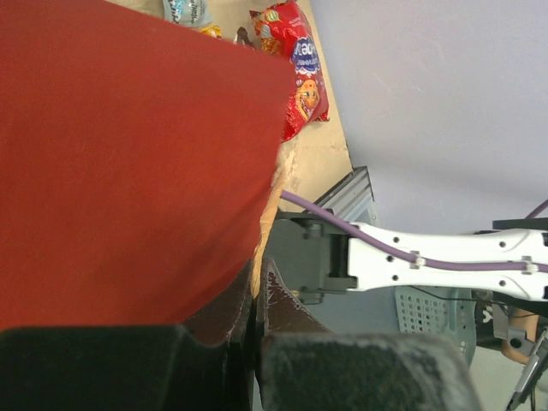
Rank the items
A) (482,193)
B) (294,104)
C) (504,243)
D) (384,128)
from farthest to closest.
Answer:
(384,128) > (482,193) > (294,104) > (504,243)

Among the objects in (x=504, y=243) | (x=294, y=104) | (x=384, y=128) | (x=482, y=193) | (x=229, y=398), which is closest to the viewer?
(x=229, y=398)

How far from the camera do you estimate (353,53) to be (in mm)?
743

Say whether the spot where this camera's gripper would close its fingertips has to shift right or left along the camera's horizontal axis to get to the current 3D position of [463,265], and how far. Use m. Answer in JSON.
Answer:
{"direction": "right", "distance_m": 0.172}

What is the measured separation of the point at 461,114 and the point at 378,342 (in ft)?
2.493

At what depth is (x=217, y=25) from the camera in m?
0.517

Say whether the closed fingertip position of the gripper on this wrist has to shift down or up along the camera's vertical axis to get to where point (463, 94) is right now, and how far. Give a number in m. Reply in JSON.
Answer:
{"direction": "up", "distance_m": 0.249}

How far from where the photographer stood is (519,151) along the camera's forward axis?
637 mm

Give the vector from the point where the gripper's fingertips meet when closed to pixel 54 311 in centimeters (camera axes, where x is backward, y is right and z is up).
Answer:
(-0.2, -9.4, -2.2)

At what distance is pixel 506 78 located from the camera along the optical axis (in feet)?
1.958

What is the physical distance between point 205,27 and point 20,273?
0.458 metres

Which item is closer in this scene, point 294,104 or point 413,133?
point 294,104

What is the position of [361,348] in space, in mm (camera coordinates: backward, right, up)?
(-32, 8, -13)

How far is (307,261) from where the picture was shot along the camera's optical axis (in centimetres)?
30.0

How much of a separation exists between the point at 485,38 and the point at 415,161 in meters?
0.272

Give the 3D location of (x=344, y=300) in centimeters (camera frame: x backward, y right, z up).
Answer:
(-77.5, 15.4, -21.5)

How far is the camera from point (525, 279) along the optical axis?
287mm

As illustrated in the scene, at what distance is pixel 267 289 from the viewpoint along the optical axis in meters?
0.103

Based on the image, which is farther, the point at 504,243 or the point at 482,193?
the point at 482,193

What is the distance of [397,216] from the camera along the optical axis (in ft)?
2.841

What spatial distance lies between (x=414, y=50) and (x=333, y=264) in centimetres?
56.5

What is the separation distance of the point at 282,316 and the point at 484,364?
2.149m

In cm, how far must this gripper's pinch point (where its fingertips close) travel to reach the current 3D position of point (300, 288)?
16.2

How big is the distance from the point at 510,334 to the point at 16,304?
100.4 centimetres

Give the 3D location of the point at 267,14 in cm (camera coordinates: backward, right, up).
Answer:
(-49.2, -1.6, 28.9)

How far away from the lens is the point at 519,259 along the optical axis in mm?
289

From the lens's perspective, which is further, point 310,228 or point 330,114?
point 330,114
